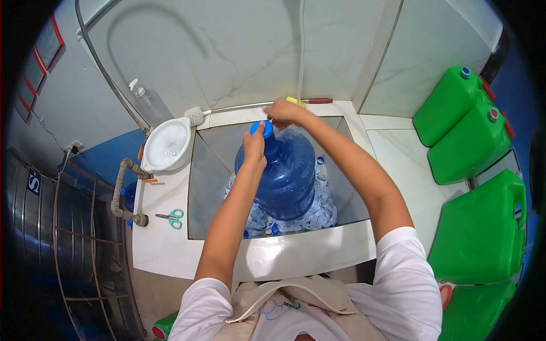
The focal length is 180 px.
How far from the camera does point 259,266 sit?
0.432 m

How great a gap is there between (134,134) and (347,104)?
104.5 centimetres

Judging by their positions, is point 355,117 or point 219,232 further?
point 355,117

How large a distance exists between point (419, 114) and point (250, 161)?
755 mm

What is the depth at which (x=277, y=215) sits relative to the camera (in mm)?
769

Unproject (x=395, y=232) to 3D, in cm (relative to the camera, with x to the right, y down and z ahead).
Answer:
(16.2, 8.6, 18.8)

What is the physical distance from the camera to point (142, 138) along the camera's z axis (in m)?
0.737

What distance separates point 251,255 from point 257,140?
31.4cm

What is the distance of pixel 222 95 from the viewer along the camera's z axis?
1.944 ft

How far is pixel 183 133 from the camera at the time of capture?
1.805 feet

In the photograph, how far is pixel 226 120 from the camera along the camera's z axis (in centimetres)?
61.2

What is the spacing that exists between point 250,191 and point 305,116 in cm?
18.4

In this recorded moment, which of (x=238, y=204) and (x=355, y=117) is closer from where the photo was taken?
(x=238, y=204)

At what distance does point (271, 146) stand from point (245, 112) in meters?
0.228

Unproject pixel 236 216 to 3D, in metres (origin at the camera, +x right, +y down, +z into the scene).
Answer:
(-0.077, 0.090, 0.325)

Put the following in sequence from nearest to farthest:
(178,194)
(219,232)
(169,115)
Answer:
(219,232) → (178,194) → (169,115)

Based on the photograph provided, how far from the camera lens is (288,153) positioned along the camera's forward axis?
481 millimetres

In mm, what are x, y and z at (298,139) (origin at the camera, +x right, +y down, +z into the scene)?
(64, -87, 496)

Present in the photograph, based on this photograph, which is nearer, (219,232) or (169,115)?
(219,232)

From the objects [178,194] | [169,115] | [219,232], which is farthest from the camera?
[169,115]

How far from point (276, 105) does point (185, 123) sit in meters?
0.363

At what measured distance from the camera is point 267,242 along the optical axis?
0.458 m

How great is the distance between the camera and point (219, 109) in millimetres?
656
